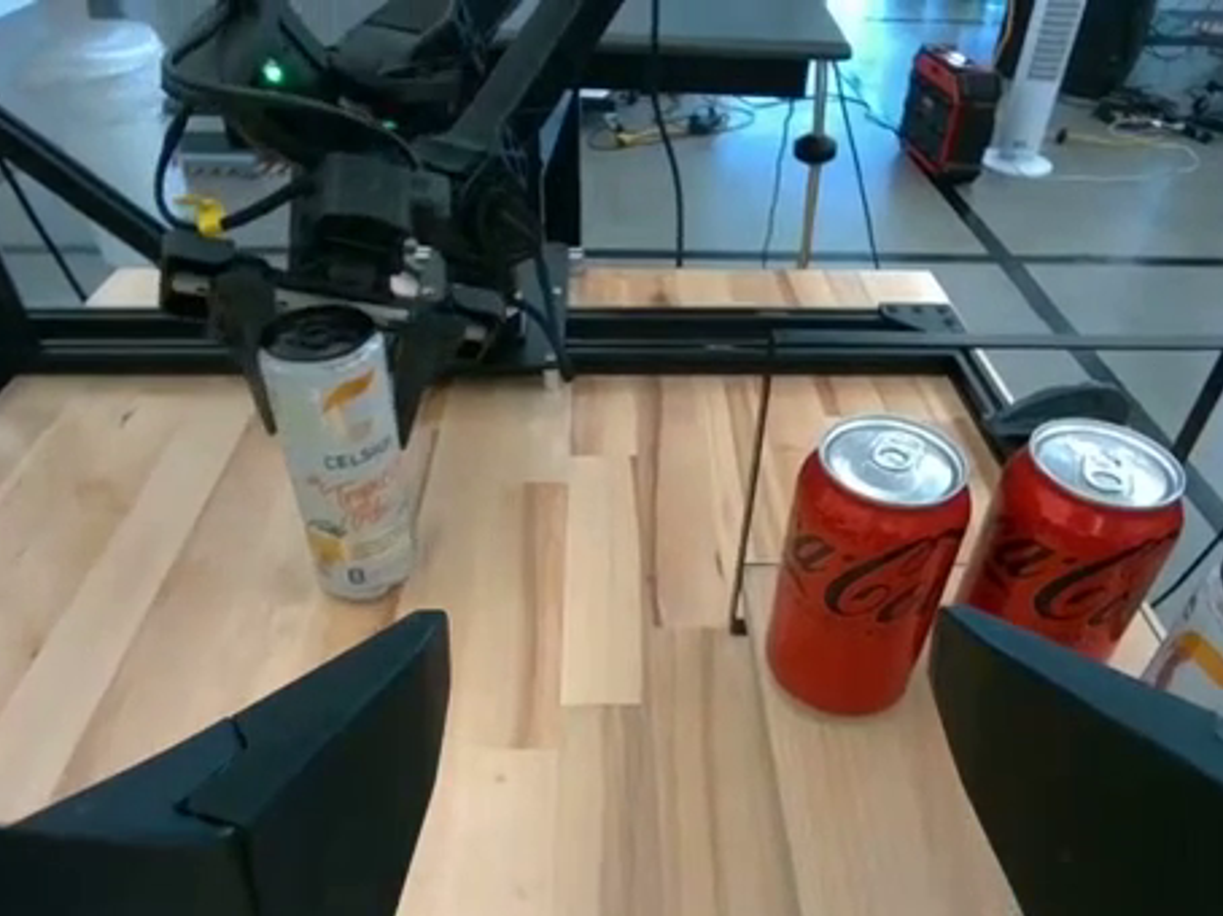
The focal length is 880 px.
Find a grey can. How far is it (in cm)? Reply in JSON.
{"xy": [321, 348], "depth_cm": 40.9}
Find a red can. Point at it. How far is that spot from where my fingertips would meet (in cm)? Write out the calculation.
Where the fingertips would meet: pixel (702, 638), depth ≈ 10.9 cm
Red can: pixel (879, 499), depth ≈ 30.6 cm
Forward = object depth - fingertip depth = 30.6 - 10.9 = 19.7 cm
Right of the fingertips ≈ 8.1 cm
Down from the fingertips ≈ -1.5 cm
Total distance = √(forward² + right² + down²) = √(19.7² + 8.1² + (-1.5)²) = 21.4 cm
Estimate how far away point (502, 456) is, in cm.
59.5
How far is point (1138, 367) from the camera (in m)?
2.287
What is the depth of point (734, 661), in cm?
46.1
